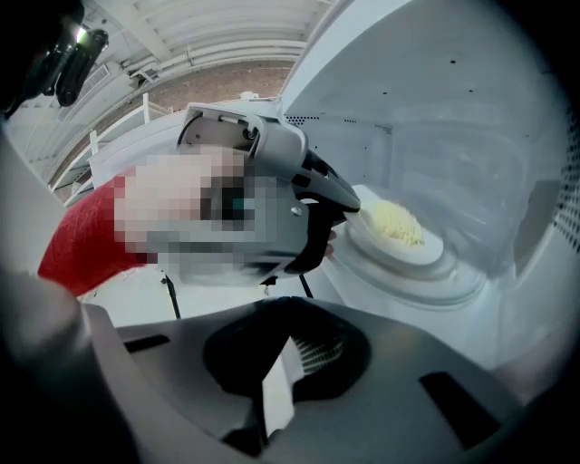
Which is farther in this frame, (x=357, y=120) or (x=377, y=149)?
(x=377, y=149)

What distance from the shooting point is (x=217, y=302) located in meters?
0.896

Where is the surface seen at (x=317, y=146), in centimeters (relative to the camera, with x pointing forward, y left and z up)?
(21.4, -4.9, 14.5)

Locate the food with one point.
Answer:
(396, 222)

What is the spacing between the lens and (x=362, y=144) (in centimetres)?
23.5

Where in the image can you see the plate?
(426,250)

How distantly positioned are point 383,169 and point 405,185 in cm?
6.2

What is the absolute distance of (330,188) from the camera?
0.364ft

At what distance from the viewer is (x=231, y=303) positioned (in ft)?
2.911

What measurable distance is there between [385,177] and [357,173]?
8.5 cm

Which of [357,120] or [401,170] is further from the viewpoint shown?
[401,170]

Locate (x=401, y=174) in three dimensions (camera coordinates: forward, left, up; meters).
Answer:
(0.251, -0.257, 0.127)

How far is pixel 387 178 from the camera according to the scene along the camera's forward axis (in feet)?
0.916

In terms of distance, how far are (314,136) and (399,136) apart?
0.201m

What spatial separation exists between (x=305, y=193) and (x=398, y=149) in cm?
30.4

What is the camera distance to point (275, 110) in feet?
0.540

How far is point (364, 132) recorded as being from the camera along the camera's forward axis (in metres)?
0.220

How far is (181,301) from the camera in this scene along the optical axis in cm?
88.7
